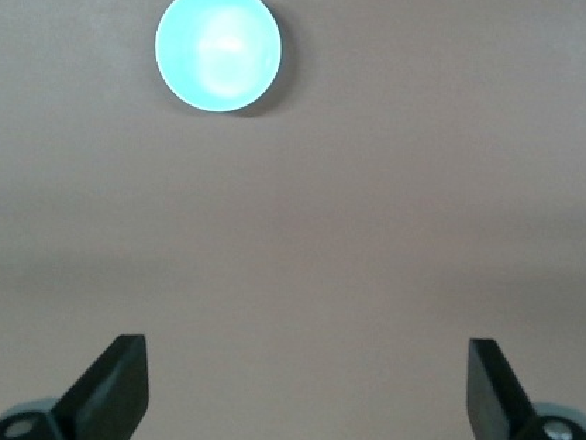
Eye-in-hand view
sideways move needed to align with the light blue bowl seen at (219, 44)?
12 cm left.
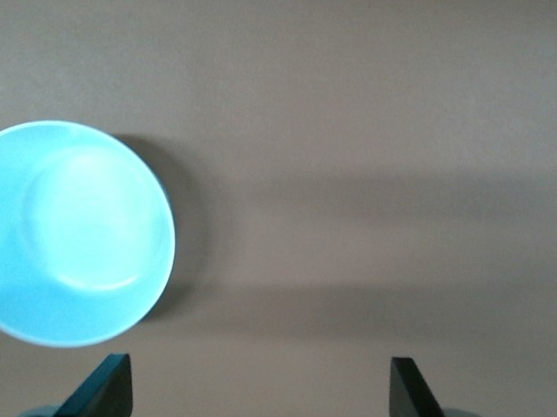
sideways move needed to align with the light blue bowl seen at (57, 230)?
13 cm left.
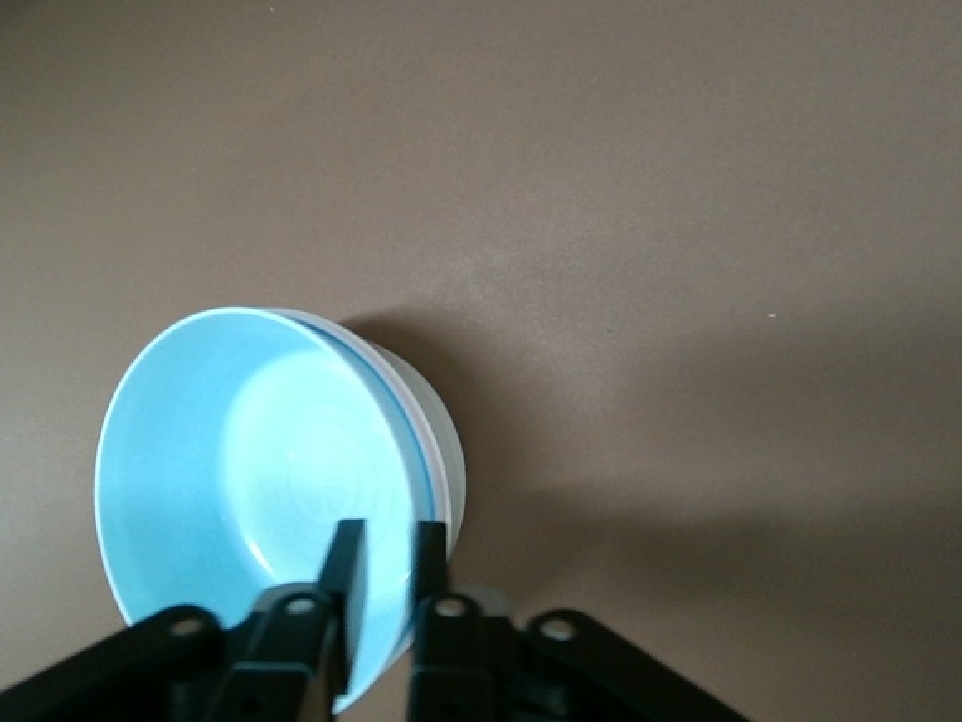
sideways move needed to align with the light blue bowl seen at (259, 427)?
5 cm left.
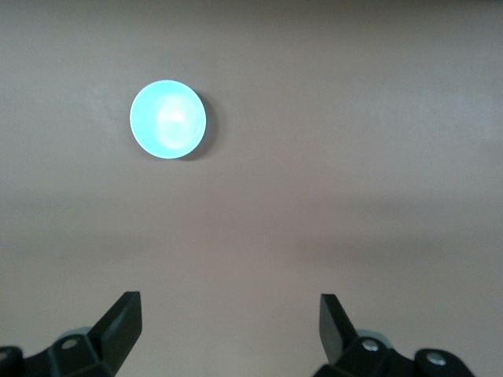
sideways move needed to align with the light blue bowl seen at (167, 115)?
13 cm left.
